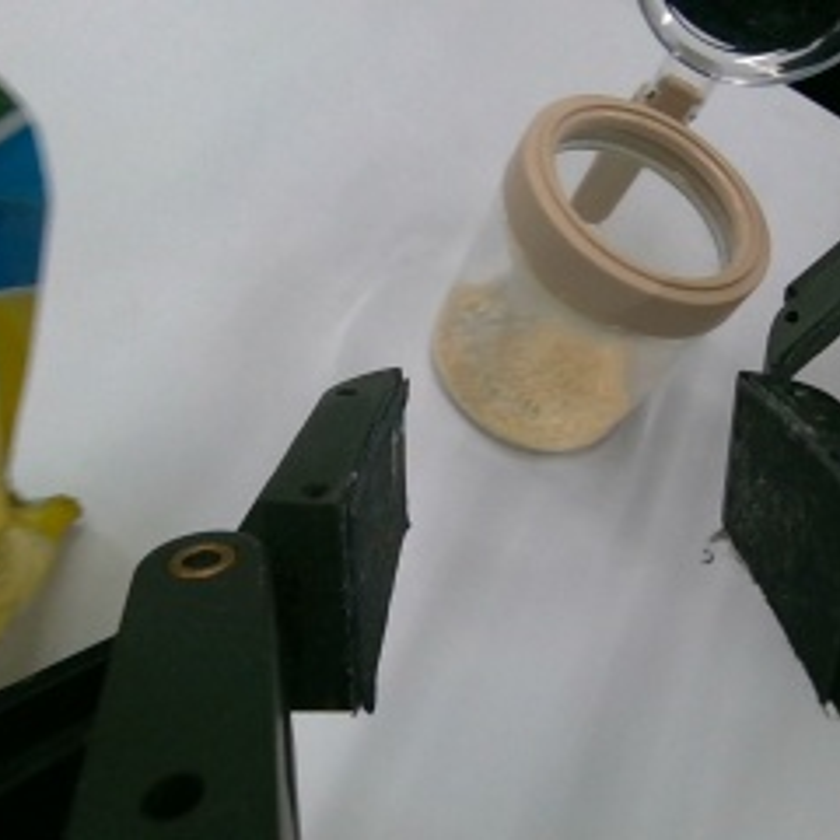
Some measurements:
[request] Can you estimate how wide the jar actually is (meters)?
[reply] 0.070 m.
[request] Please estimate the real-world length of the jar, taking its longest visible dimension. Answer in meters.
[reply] 0.117 m.
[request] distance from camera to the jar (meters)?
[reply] 0.203 m.
